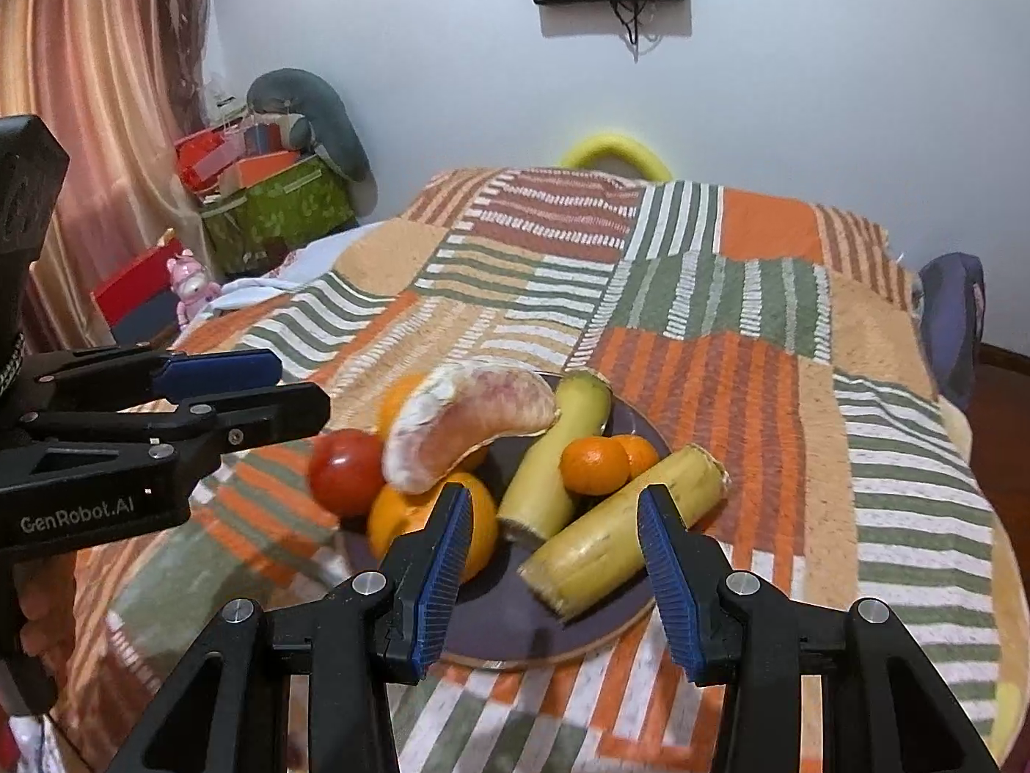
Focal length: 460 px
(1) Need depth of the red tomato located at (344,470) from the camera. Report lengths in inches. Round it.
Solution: Approximately 8 in.
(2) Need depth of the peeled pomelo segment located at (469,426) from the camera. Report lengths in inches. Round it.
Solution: Approximately 9 in.
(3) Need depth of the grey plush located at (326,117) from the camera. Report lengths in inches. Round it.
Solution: Approximately 48 in.
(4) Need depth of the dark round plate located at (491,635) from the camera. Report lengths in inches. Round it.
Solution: Approximately 8 in.
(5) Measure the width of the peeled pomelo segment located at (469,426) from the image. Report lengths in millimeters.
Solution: Approximately 45 mm.
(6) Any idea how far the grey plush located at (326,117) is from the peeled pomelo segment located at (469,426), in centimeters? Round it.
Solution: Approximately 155 cm.
